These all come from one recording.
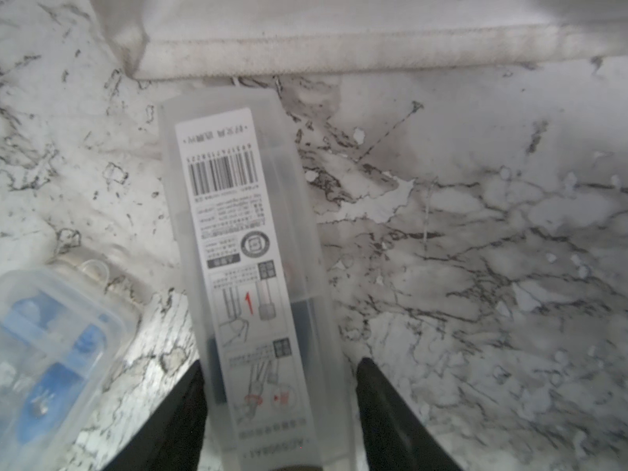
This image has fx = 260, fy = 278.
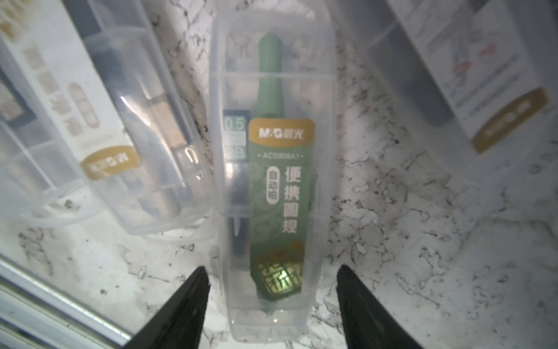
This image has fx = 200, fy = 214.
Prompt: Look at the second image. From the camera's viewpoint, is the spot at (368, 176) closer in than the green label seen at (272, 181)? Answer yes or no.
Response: No

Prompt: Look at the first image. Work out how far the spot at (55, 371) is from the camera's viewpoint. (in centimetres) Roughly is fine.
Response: 7

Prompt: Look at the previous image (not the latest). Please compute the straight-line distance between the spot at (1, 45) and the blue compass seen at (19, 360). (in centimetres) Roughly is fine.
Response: 10

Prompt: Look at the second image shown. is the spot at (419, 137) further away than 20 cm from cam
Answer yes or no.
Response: No

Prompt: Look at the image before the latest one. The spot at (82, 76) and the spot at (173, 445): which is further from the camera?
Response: spot at (82, 76)

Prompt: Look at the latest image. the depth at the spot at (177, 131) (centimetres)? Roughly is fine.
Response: 8

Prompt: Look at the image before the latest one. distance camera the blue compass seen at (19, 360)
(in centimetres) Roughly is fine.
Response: 7

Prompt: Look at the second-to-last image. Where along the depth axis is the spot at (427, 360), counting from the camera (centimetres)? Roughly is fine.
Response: 11

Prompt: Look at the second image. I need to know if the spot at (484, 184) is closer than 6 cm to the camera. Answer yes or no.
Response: No

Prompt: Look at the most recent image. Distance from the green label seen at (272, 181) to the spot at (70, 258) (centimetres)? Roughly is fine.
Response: 12

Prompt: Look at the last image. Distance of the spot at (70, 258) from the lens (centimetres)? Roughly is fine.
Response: 10

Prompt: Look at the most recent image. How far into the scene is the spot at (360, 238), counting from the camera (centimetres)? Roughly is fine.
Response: 10

